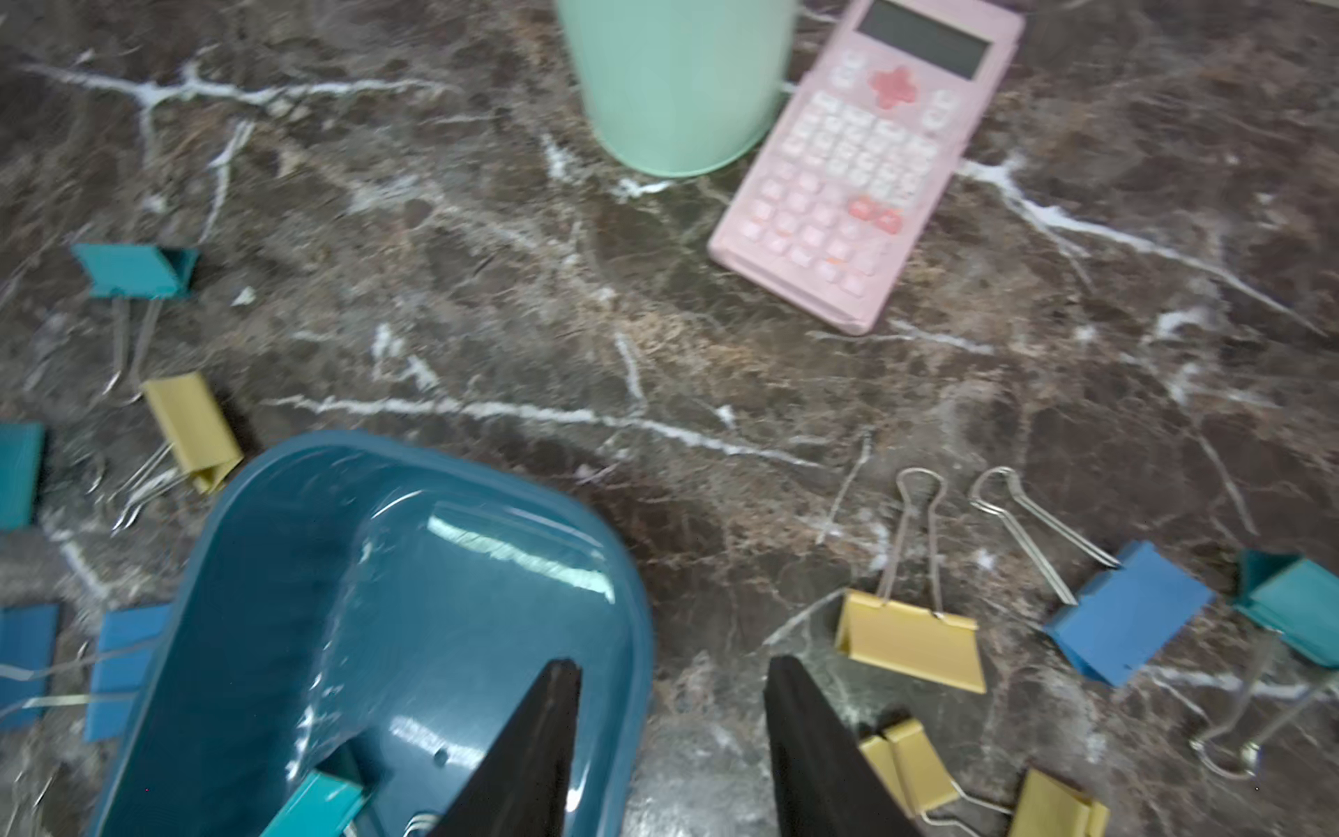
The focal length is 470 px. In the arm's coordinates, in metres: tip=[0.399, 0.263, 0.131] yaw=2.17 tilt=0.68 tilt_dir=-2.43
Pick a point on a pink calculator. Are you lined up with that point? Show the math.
Pink calculator: pixel (869, 167)
Spot straight below the gripper: (690, 601)
Error right in the image ≈ 0.084 m
Error up in the image ≈ 0.180 m
Image right, in the arm's axes = (cos(yaw), sin(yaw)) = (cos(2.17), sin(2.17)) = (-0.564, 0.826)
Image up, in the arm's axes = (-sin(yaw), cos(yaw)) = (-0.826, -0.564)
Move = error right × image right + error up × image up = 0.084 × (-0.564, 0.826) + 0.180 × (-0.826, -0.564) = (-0.196, -0.032) m
Goal = tip + move = (0.399, 0.263) + (-0.196, -0.032) = (0.203, 0.231) m
Distance to move = √((-0.196)² + (-0.032)²) = 0.199 m
Lined up (within 0.02 m)? 0.199 ≥ 0.02, so no
